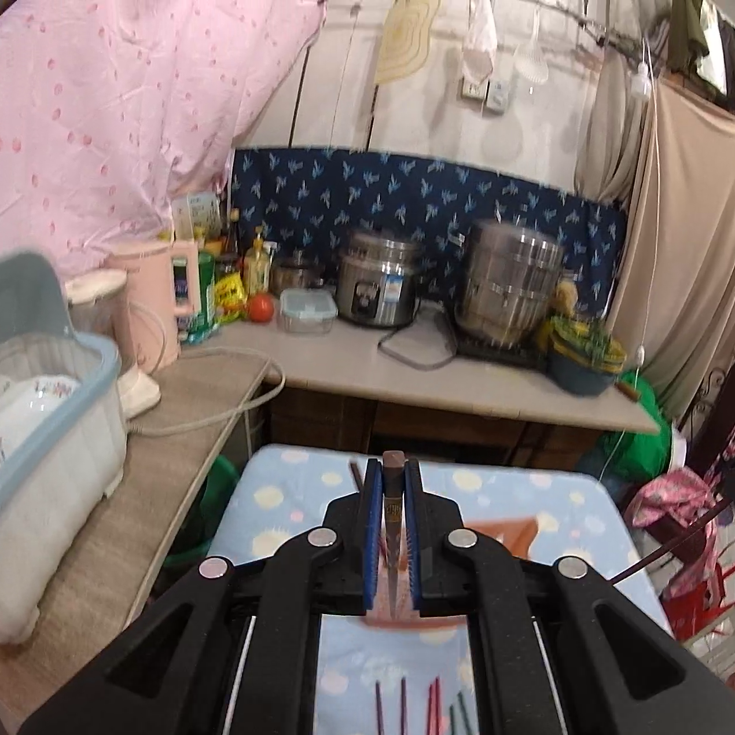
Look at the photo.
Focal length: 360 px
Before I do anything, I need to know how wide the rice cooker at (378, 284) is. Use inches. 9.0
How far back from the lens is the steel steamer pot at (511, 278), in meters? 0.853
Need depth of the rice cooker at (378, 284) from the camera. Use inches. 37.2
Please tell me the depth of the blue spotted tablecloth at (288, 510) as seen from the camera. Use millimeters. 491
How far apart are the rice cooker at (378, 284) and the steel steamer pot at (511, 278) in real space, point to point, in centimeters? 35.4
